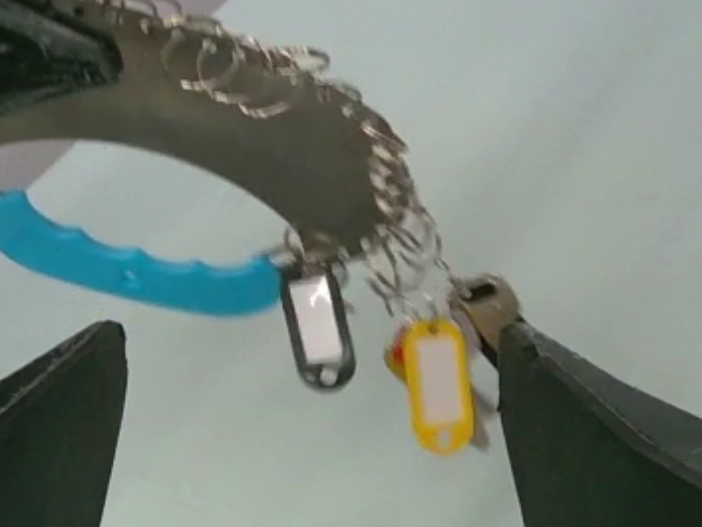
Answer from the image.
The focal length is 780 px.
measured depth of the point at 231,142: 24.6 cm
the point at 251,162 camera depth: 25.1 cm
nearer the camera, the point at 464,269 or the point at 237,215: The point at 464,269
